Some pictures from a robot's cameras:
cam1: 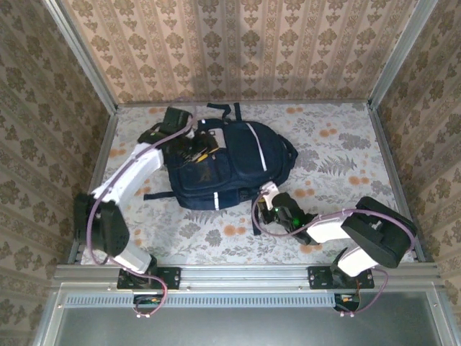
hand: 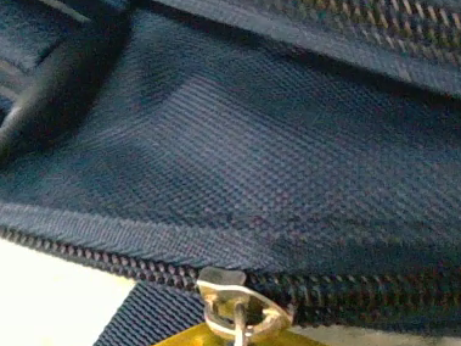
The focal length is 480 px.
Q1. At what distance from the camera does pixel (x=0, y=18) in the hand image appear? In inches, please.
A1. approx. 4.1 inches

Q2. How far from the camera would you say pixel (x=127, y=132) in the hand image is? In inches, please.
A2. approx. 4.2 inches

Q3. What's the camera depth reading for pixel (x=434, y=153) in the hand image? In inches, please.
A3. approx. 3.6 inches

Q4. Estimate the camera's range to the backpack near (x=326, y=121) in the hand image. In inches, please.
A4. approx. 3.8 inches

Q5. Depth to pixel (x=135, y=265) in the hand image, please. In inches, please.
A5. approx. 3.7 inches

